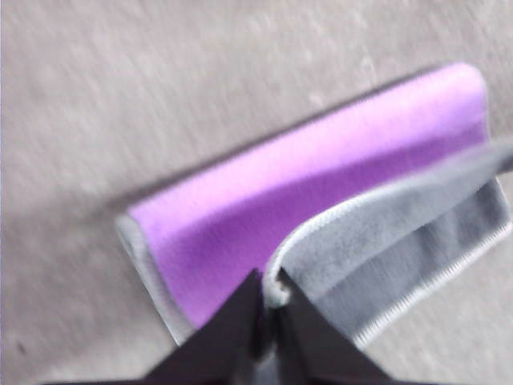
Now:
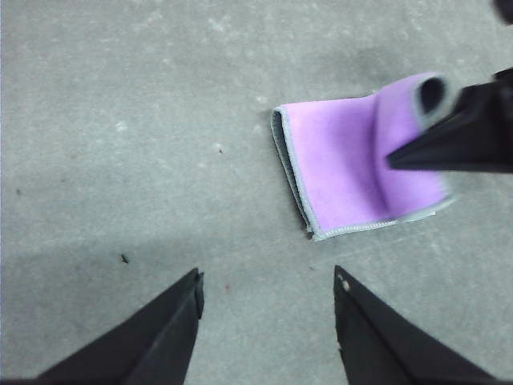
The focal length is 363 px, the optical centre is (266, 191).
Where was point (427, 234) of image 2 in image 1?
[420, 342]
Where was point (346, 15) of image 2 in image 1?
out of view
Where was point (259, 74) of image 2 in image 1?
[78, 121]
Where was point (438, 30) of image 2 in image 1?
out of view
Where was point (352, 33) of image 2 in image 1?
out of view
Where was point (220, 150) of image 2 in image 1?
[22, 346]
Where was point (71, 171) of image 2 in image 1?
out of view
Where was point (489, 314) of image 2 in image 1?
out of view
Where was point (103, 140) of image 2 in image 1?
out of view
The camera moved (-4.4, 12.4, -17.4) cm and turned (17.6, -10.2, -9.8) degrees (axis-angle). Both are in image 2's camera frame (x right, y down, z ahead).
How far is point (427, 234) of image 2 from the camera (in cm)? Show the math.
In image 1: (420, 342)
Lens distortion: small
Without the rotation = (420, 342) rotated by (-17.6, 10.2, 9.8) degrees = (502, 568)
Shift in y = 568 - 234 = 334 px
Pixels from centre = 568 - 191 = 377 px
Depth = (focal length × move down - pixels from centre × move ahead) / shift = (363 × 12.4 - 377 × (-17.4)) / 334 = (4501.2 - (-6559.8)) / 334 = 11061 / 334 = 33.1 cm
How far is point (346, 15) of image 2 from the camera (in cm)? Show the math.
In image 1: out of view, so can't triangulate
Estimated depth ≈ 41.8 cm
